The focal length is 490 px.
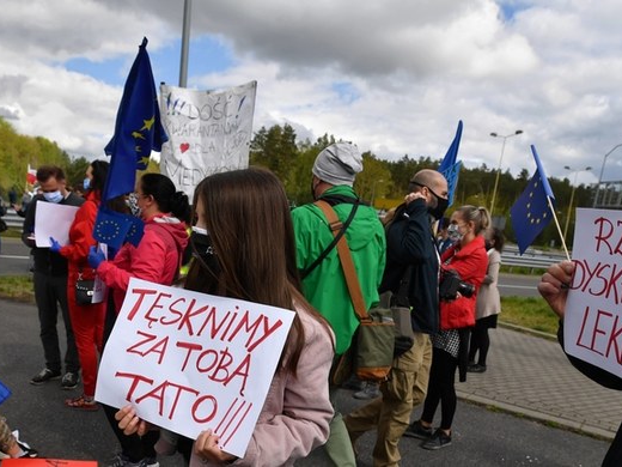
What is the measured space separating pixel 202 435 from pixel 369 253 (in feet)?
5.12

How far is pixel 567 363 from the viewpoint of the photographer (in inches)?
274

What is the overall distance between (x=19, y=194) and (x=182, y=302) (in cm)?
5220

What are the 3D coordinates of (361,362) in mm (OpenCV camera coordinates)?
(274, 707, 2721)

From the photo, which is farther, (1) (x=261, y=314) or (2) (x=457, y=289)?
(2) (x=457, y=289)

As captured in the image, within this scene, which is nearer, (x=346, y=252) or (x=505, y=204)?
(x=346, y=252)

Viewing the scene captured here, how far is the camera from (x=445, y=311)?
13.2 ft

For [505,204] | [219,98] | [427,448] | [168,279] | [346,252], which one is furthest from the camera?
[505,204]

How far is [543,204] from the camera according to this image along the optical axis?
3107mm

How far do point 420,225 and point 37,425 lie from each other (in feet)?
10.4

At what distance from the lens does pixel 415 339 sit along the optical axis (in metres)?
3.30

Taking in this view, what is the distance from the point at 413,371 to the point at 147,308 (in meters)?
2.14

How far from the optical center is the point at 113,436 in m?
3.58

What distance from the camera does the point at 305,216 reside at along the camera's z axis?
2.67 meters

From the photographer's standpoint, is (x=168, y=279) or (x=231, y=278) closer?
(x=231, y=278)

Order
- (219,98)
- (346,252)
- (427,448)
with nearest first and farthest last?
(346,252) < (427,448) < (219,98)

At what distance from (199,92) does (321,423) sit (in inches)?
156

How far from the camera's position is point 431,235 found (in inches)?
125

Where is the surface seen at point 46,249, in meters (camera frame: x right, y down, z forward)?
(-2.33, 0.14, 4.15)

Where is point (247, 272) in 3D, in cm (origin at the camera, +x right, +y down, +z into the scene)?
(-21, 13, 157)

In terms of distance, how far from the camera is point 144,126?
314 cm

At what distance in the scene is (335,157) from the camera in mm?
2888

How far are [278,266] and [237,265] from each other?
0.13 meters
